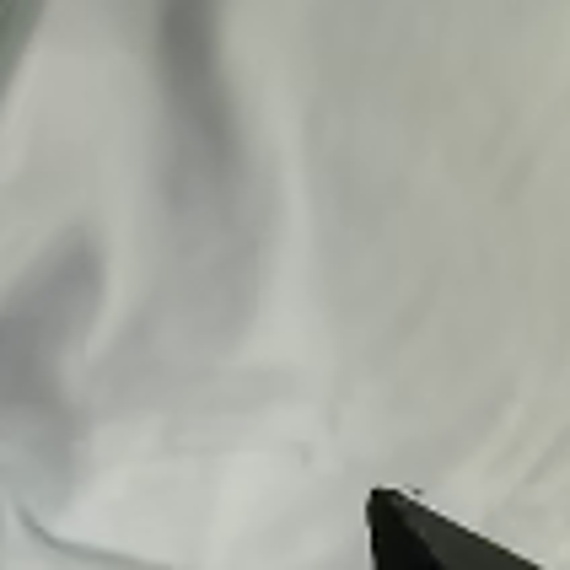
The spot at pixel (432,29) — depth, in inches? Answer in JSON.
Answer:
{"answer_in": 9.5}
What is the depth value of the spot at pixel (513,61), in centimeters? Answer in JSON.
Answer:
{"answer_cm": 26.9}
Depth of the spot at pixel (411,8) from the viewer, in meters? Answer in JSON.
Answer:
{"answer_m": 0.232}
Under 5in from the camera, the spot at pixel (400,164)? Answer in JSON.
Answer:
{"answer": false}
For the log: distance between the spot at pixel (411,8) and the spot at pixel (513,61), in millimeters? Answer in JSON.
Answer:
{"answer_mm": 45}
